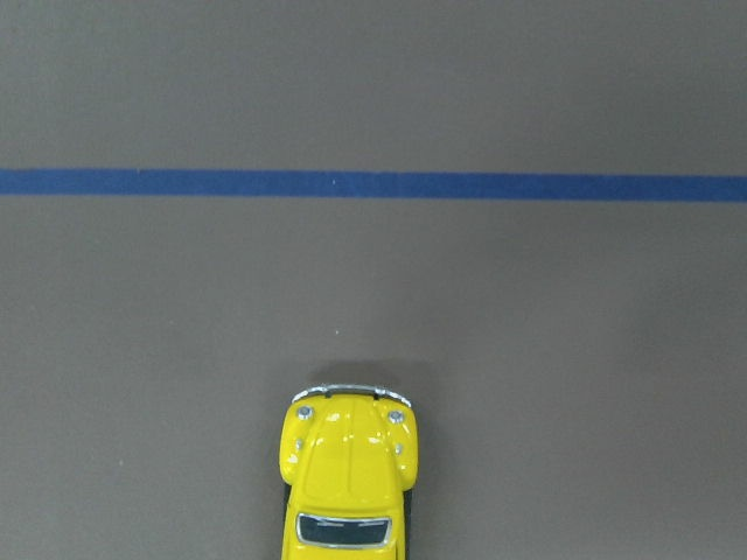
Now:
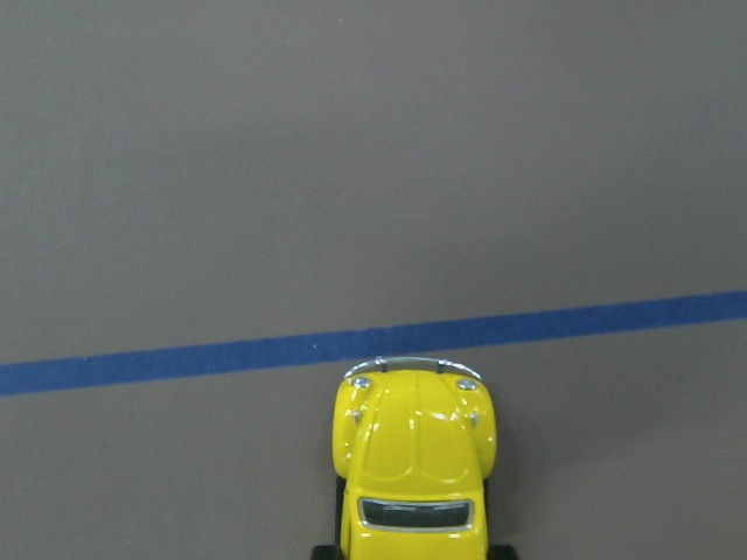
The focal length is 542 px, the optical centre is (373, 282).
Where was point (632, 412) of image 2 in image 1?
[606, 271]
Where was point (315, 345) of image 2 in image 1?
[334, 182]
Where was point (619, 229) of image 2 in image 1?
[631, 103]
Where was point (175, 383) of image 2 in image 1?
[213, 200]
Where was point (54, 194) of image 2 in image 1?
[112, 18]
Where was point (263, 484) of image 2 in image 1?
[280, 291]
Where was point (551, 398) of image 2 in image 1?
[536, 251]
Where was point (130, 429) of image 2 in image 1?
[174, 234]
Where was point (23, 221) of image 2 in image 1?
[85, 42]
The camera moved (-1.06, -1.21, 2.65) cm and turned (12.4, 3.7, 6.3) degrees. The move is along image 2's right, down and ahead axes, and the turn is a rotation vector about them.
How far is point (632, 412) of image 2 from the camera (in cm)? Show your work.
In image 1: (606, 271)
Lens distortion: small
Without the rotation = (606, 271) rotated by (-12.4, -3.7, -6.3) degrees = (572, 365)
Shift in x = 572 − 632 = -60 px
Pixels from centre = 572 − 373 = 199 px
Depth = (focal length × move right − pixels from centre × move ahead) / shift = (542 × (-1.06) − 199 × 2.65) / (-60) = (-574.52 − 527.35) / (-60) = -1101.87 / (-60) = 18.4 cm
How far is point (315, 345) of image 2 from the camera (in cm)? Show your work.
In image 1: (334, 182)
Lens distortion: small
Without the rotation = (334, 182) rotated by (-12.4, -3.7, -6.3) degrees = (295, 307)
Shift in y = 307 − 345 = -38 px
Pixels from centre = 307 − 282 = 25 px
Depth = (focal length × move down − pixels from centre × move ahead) / shift = (542 × (-1.21) − 25 × 2.65) / (-38) = (-655.82 − 66.25) / (-38) = -722.07 / (-38) = 19.0 cm
